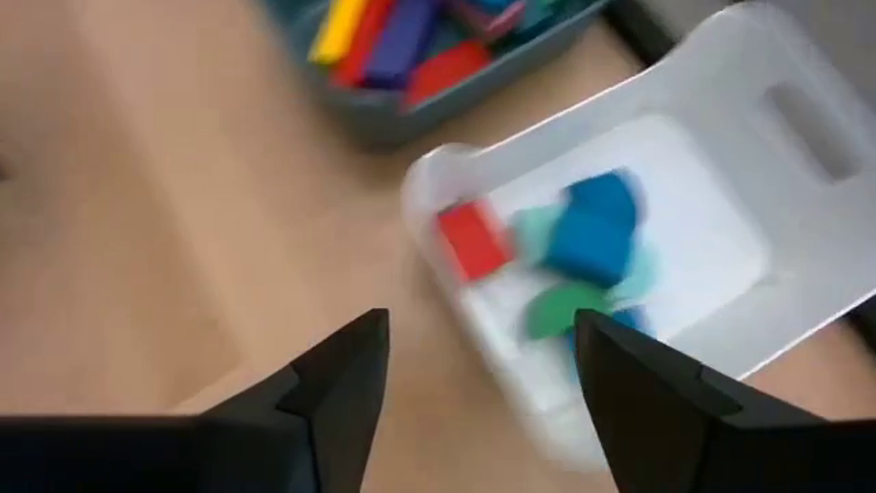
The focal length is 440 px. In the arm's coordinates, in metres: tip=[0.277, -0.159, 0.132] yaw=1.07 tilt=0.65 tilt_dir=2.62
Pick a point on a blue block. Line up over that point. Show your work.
Blue block: at (591, 244)
Where the gripper would land: (456, 355)
Gap right in the image ≈ 0.066 m
Gap up in the image ≈ 0.051 m
Image right, in the arm's axes = (cos(yaw), sin(yaw)) = (cos(1.07), sin(1.07)) = (0.480, 0.877)
Image up, in the arm's axes = (-sin(yaw), cos(yaw)) = (-0.877, 0.480)
Move = gap right · image right + gap up · image up = 0.066 · (0.480, 0.877) + 0.051 · (-0.877, 0.480) = (-0.013, 0.082) m
New position = tip + move = (0.277, -0.159) + (-0.013, 0.082) = (0.264, -0.077) m
Distance to move = √((-0.013)² + 0.082²) = 0.083 m
Lined up before moving (within 0.02 m)? 0.083 ≥ 0.02, so no
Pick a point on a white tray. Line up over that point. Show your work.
White tray: at (758, 178)
Where the gripper would land: (456, 355)
Gap right in the image ≈ 0.170 m
Gap up in the image ≈ 0.094 m
Image right, in the arm's axes = (cos(yaw), sin(yaw)) = (cos(1.07), sin(1.07)) = (0.480, 0.877)
Image up, in the arm's axes = (-sin(yaw), cos(yaw)) = (-0.877, 0.480)
Move = gap right · image right + gap up · image up = 0.170 · (0.480, 0.877) + 0.094 · (-0.877, 0.480) = (-0.001, 0.194) m
New position = tip + move = (0.277, -0.159) + (-0.001, 0.194) = (0.276, 0.035) m
Distance to move = √((-0.001)² + 0.194²) = 0.194 m
Lined up before moving (within 0.02 m)? 0.194 ≥ 0.02, so no
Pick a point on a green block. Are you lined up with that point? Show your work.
Green block: at (552, 308)
Where the gripper would land: (456, 355)
Gap right in the image ≈ 0.048 m
Gap up in the image ≈ 0.021 m
Image right, in the arm's axes = (cos(yaw), sin(yaw)) = (cos(1.07), sin(1.07)) = (0.480, 0.877)
Image up, in the arm's axes = (-sin(yaw), cos(yaw)) = (-0.877, 0.480)
Move = gap right · image right + gap up · image up = 0.048 · (0.480, 0.877) + 0.021 · (-0.877, 0.480) = (0.005, 0.052) m
New position = tip + move = (0.277, -0.159) + (0.005, 0.052) = (0.282, -0.107) m
Distance to move = √(0.005² + 0.052²) = 0.052 m
Lined up (within 0.02 m)? 0.052 ≥ 0.02, so no
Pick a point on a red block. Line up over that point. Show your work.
Red block: at (457, 62)
Where the gripper would land: (456, 355)
Gap right in the image ≈ 0.000 m
Gap up in the image ≈ 0.168 m
Image right, in the arm's axes = (cos(yaw), sin(yaw)) = (cos(1.07), sin(1.07)) = (0.480, 0.877)
Image up, in the arm's axes = (-sin(yaw), cos(yaw)) = (-0.877, 0.480)
Move = gap right · image right + gap up · image up = 0.000 · (0.480, 0.877) + 0.168 · (-0.877, 0.480) = (-0.147, 0.081) m
New position = tip + move = (0.277, -0.159) + (-0.147, 0.081) = (0.130, -0.078) m
Distance to move = √((-0.147)² + 0.081²) = 0.168 m
Lined up before moving (within 0.02 m)? 0.168 ≥ 0.02, so no
